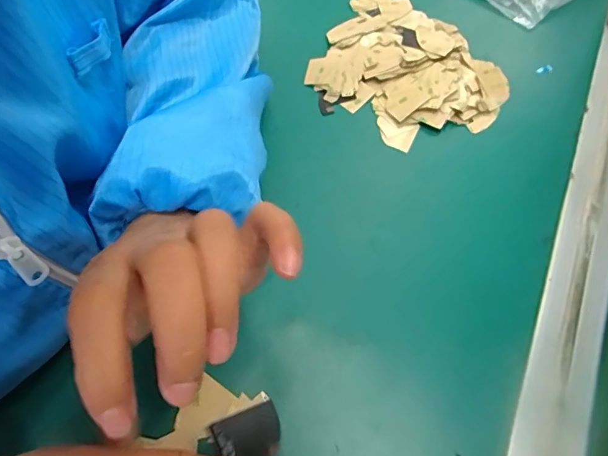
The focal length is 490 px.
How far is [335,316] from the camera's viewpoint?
0.321 m

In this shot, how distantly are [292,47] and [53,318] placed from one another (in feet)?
0.962

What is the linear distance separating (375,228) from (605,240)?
154 millimetres

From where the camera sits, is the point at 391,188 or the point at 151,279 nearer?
the point at 151,279

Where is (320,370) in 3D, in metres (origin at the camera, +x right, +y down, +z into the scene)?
(0.009, 0.087, 0.307)

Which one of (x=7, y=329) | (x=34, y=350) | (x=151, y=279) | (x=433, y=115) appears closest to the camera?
(x=151, y=279)

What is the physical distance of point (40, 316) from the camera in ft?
0.781

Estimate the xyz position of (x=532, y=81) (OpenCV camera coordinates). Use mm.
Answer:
(190, -123, 411)

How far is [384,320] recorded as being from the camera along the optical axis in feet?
1.048

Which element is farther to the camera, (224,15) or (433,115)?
(433,115)

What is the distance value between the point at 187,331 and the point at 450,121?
29.3 centimetres

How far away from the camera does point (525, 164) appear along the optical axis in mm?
369

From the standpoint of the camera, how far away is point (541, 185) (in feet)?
1.185

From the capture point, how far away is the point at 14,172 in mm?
192

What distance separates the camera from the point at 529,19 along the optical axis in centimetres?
44.0

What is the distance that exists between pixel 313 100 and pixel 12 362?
0.895ft

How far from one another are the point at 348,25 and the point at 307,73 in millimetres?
69

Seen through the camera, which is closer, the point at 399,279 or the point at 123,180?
the point at 123,180

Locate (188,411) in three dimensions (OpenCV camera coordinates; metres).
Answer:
(-0.065, 0.101, 0.274)

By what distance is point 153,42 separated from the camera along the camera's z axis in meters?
0.304

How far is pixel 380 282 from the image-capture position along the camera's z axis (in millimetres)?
328

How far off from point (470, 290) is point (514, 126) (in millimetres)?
147

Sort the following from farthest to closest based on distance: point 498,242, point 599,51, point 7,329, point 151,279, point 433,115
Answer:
1. point 599,51
2. point 433,115
3. point 498,242
4. point 7,329
5. point 151,279
